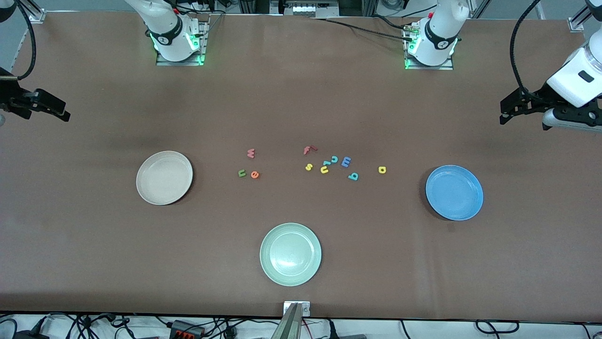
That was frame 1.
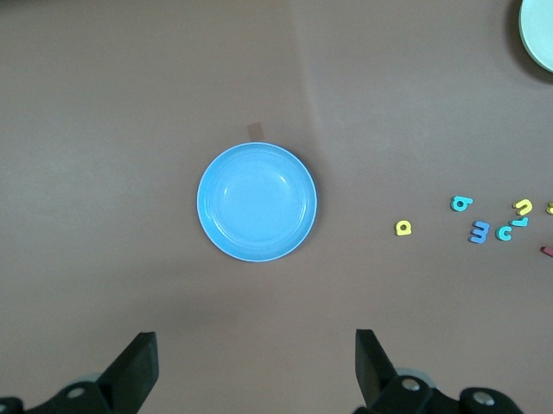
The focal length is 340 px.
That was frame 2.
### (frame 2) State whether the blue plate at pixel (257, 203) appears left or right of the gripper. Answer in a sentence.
Relative to my fingers, the blue plate at pixel (257, 203) is on my left.

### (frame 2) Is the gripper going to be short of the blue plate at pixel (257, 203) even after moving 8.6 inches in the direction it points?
yes

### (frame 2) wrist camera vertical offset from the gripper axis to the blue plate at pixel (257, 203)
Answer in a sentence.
In the wrist camera image, the vertical offset of the blue plate at pixel (257, 203) from the gripper's pointing line is 1.5 inches up.

